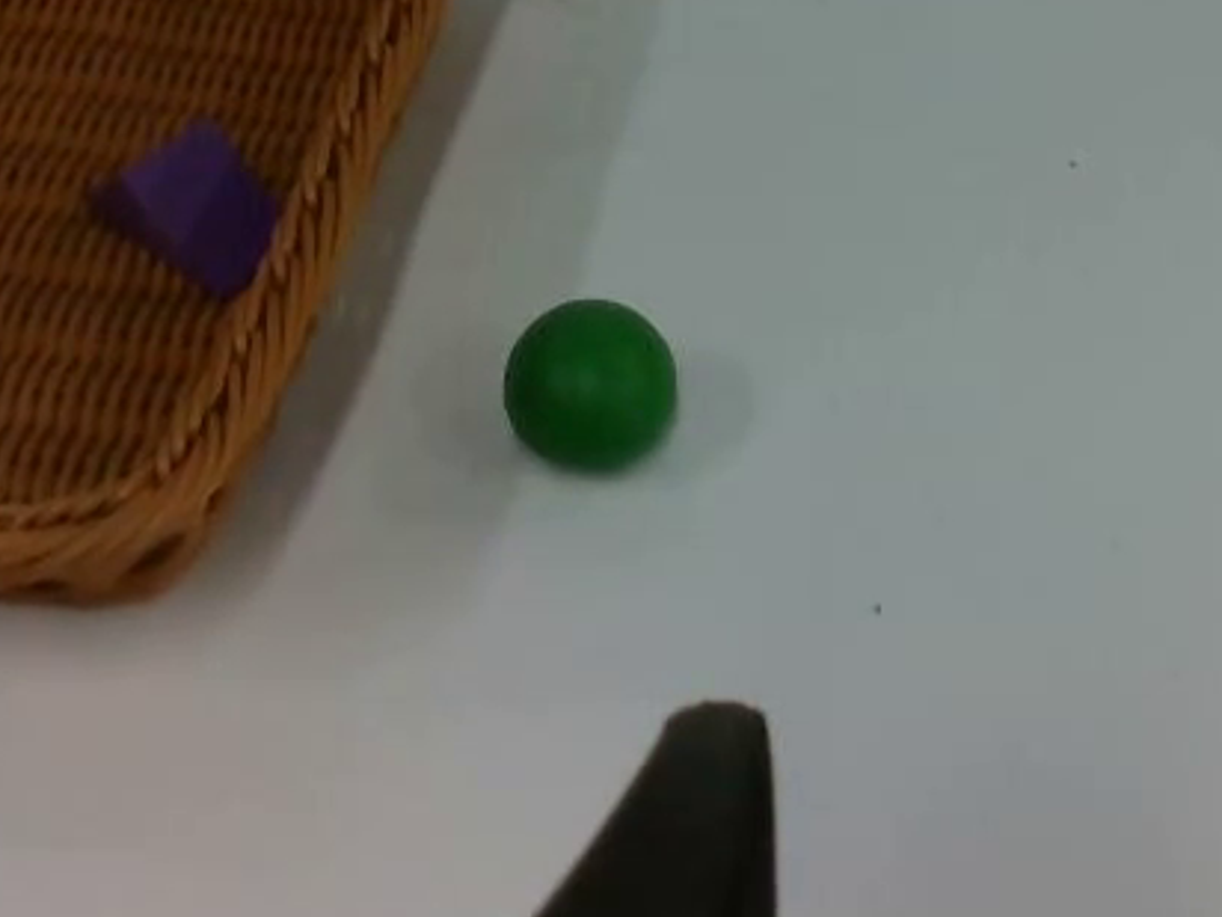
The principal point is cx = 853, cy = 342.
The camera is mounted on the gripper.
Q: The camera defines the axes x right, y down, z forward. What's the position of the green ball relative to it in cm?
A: (-6.4, 1.0, 44.2)
